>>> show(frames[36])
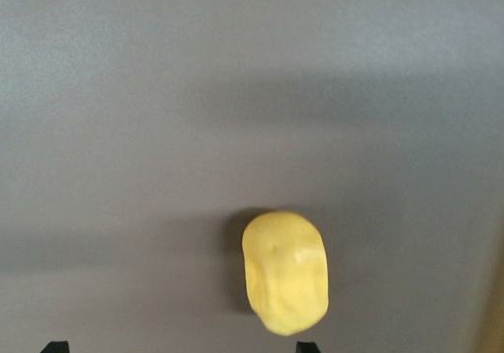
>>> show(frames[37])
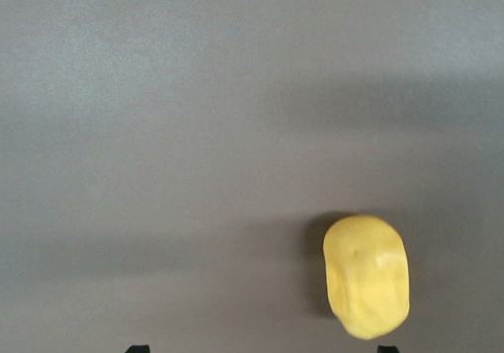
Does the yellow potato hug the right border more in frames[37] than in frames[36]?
Yes.
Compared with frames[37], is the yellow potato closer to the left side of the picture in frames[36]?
Yes.
